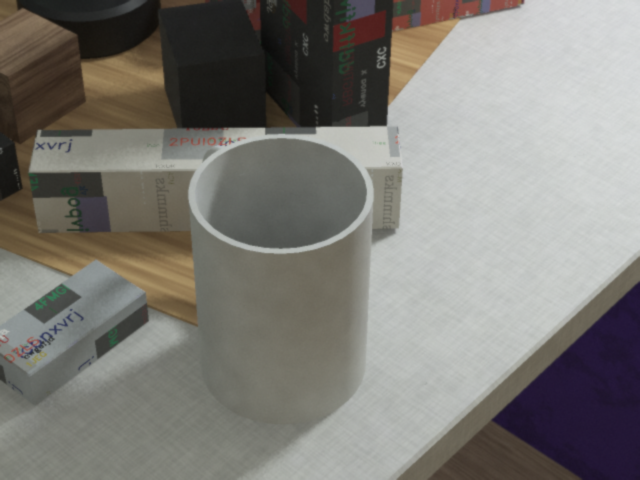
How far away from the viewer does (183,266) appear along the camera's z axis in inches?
28.97

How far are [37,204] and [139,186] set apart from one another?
0.057m

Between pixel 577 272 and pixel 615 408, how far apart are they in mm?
858

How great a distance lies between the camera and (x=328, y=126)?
2.573 ft

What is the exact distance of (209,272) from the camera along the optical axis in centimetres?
61.0

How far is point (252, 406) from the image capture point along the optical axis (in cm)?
65.2

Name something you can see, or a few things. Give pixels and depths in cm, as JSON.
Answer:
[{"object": "mug", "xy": [288, 298], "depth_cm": 60.0}, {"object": "box", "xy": [68, 330], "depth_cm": 67.1}]

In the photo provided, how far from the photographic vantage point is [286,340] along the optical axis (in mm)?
618

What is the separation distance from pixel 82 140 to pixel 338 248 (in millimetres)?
214

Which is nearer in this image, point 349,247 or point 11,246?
point 349,247

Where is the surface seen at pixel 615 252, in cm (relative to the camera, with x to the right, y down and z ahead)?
(16.2, 0.7, 75.0)

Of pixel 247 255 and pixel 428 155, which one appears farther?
pixel 428 155

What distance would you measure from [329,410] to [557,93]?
30.2 cm

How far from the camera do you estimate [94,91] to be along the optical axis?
0.854 meters

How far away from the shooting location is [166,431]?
65.3 centimetres

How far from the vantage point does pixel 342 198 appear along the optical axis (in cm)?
65.0

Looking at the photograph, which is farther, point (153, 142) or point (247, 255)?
point (153, 142)

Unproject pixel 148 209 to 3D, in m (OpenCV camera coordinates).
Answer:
(-0.094, -0.017, 0.744)
